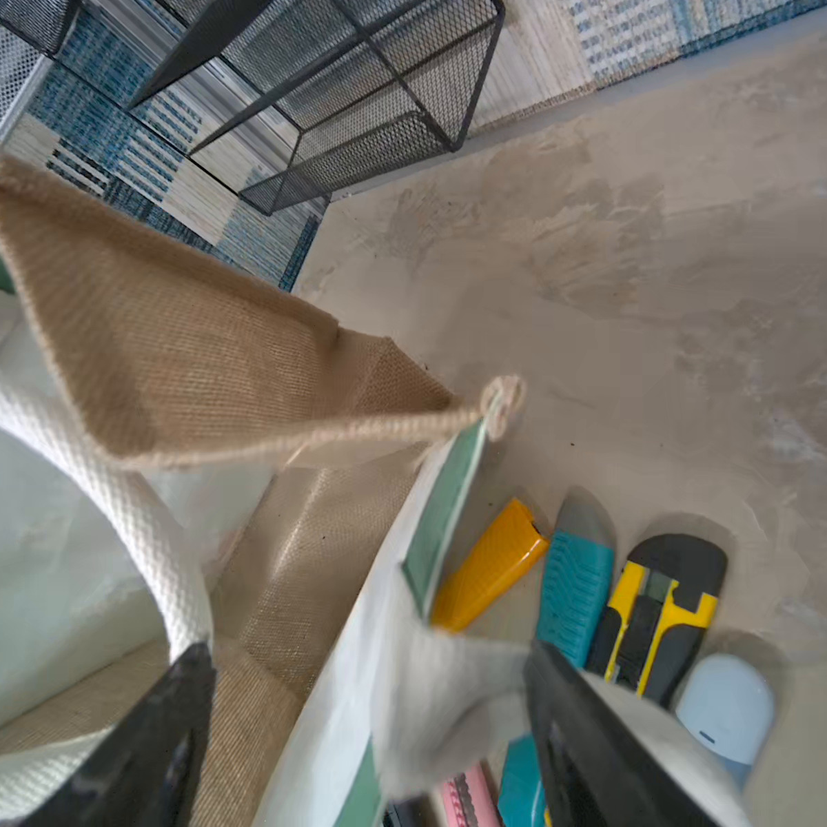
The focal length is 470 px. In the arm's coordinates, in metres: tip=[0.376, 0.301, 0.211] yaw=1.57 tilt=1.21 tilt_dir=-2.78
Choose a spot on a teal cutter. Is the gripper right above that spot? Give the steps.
Teal cutter: pixel (575, 594)
Where the gripper would land: (667, 721)
Gap right in the picture ≈ -0.023 m
Gap up in the picture ≈ 0.054 m
Picture right, in the arm's axes = (cos(yaw), sin(yaw)) = (cos(1.57), sin(1.57)) = (0.001, 1.000)
Picture up, in the arm's axes = (-sin(yaw), cos(yaw)) = (-1.000, 0.001)
Move = gap right · picture right + gap up · picture up = -0.023 · (0.001, 1.000) + 0.054 · (-1.000, 0.001) = (-0.054, -0.023) m
Goal = tip + move = (0.376, 0.301) + (-0.054, -0.023) = (0.322, 0.278) m
Distance to move = √((-0.054)² + (-0.023)²) = 0.059 m
Lined up (within 0.02 m)? 0.059 ≥ 0.02, so no
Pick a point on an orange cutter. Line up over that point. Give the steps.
Orange cutter: pixel (488, 567)
Where the gripper would land: (667, 721)
Gap right in the picture ≈ -0.074 m
Gap up in the picture ≈ 0.078 m
Picture right, in the arm's axes = (cos(yaw), sin(yaw)) = (cos(1.57), sin(1.57)) = (0.001, 1.000)
Picture up, in the arm's axes = (-sin(yaw), cos(yaw)) = (-1.000, 0.001)
Move = gap right · picture right + gap up · picture up = -0.074 · (0.001, 1.000) + 0.078 · (-1.000, 0.001) = (-0.078, -0.074) m
Goal = tip + move = (0.376, 0.301) + (-0.078, -0.074) = (0.298, 0.227) m
Distance to move = √((-0.078)² + (-0.074)²) = 0.108 m
Already lined up (within 0.02 m)? 0.108 ≥ 0.02, so no
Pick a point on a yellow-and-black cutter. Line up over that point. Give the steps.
Yellow-and-black cutter: pixel (662, 607)
Where the gripper would land: (667, 721)
Gap right in the picture ≈ 0.017 m
Gap up in the picture ≈ 0.041 m
Picture right, in the arm's axes = (cos(yaw), sin(yaw)) = (cos(1.57), sin(1.57)) = (0.001, 1.000)
Picture up, in the arm's axes = (-sin(yaw), cos(yaw)) = (-1.000, 0.001)
Move = gap right · picture right + gap up · picture up = 0.017 · (0.001, 1.000) + 0.041 · (-1.000, 0.001) = (-0.041, 0.017) m
Goal = tip + move = (0.376, 0.301) + (-0.041, 0.017) = (0.335, 0.318) m
Distance to move = √((-0.041)² + 0.017²) = 0.044 m
Already lined up (within 0.02 m)? 0.044 ≥ 0.02, so no
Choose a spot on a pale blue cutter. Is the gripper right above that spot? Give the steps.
Pale blue cutter: pixel (726, 708)
Where the gripper would land: (667, 721)
Gap right in the picture ≈ 0.028 m
Gap up in the picture ≈ 0.003 m
Picture right, in the arm's axes = (cos(yaw), sin(yaw)) = (cos(1.57), sin(1.57)) = (0.001, 1.000)
Picture up, in the arm's axes = (-sin(yaw), cos(yaw)) = (-1.000, 0.001)
Move = gap right · picture right + gap up · picture up = 0.028 · (0.001, 1.000) + 0.003 · (-1.000, 0.001) = (-0.003, 0.028) m
Goal = tip + move = (0.376, 0.301) + (-0.003, 0.028) = (0.373, 0.329) m
Distance to move = √((-0.003)² + 0.028²) = 0.028 m
Lined up (within 0.02 m)? 0.028 ≥ 0.02, so no
